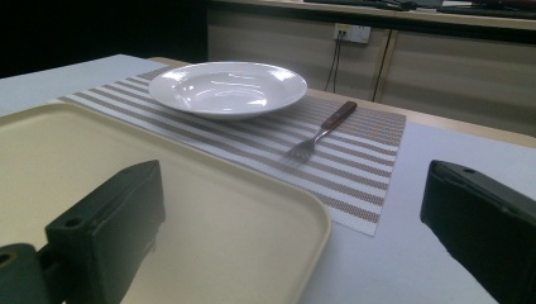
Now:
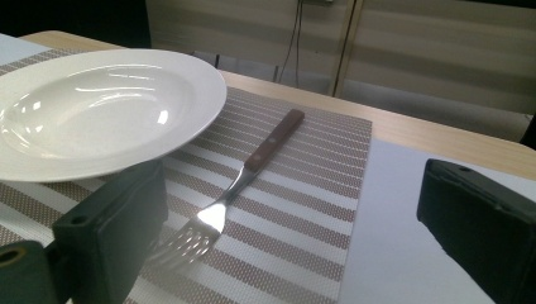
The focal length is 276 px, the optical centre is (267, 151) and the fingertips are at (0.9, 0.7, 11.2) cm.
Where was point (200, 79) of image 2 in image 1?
[286, 80]
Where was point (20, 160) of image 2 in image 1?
[186, 109]
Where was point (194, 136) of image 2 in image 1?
[286, 105]
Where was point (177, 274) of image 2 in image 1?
[291, 167]
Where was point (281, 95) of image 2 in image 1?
[335, 99]
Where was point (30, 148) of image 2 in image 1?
[190, 107]
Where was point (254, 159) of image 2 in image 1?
[327, 122]
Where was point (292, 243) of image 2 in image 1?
[358, 162]
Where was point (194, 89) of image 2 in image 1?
[283, 85]
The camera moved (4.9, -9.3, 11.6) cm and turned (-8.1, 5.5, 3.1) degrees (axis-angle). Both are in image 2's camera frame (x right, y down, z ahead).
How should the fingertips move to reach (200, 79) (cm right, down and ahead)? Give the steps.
Same point in image 1: (286, 80)
Lens distortion: small
Without the rotation = (286, 80) rotated by (8.1, -5.5, -3.1) degrees = (255, 36)
Parallax in x = 255 - 200 = 55 px
Pixels from centre = 255 - 267 = -12 px
Depth = (focal length * move right - pixels from centre * move ahead) / parallax = (276 * 4.9 - (-12) * 11.6) / 55 = (1352.4 - (-139.2)) / 55 = 1491.6 / 55 = 27.1 cm
Right of the camera = (x - centre x) * depth / focal length = (200 - 267) * 27.1 / 276 = -6.6 cm
Down from the camera = (y - centre y) * depth / focal length = (79 - 151) * 27.1 / 276 = -7.1 cm
From the fingertips = (right, down, depth) - fingertips = (-6.6, -7.1, 27.1) - (0.9, 0.7, 11.2) = (-7.5, -7.8, 15.9) cm
Would the fingertips close on that exact spot? no
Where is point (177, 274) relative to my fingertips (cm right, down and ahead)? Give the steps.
Same point in image 1: (291, 167)
Lens distortion: small
Without the rotation = (291, 167) rotated by (8.1, -5.5, -3.1) degrees = (264, 127)
Parallax in y = 127 - 274 = -147 px
Pixels from centre = 127 - 151 = -24 px
Depth = (focal length * move down - pixels from centre * move ahead) / parallax = (276 * (-9.3) - (-24) * 11.6) / (-147) = (-2566.8 - (-278.4)) / (-147) = -2288.4 / (-147) = 15.6 cm
Right of the camera = (x - centre x) * depth / focal length = (177 - 267) * 15.6 / 276 = -5.1 cm
Down from the camera = (y - centre y) * depth / focal length = (274 - 151) * 15.6 / 276 = 7.0 cm
From the fingertips = (right, down, depth) - fingertips = (-5.1, 7.0, 15.6) - (0.9, 0.7, 11.2) = (-6.0, 6.3, 4.4) cm
Would the fingertips close on that exact spot? no
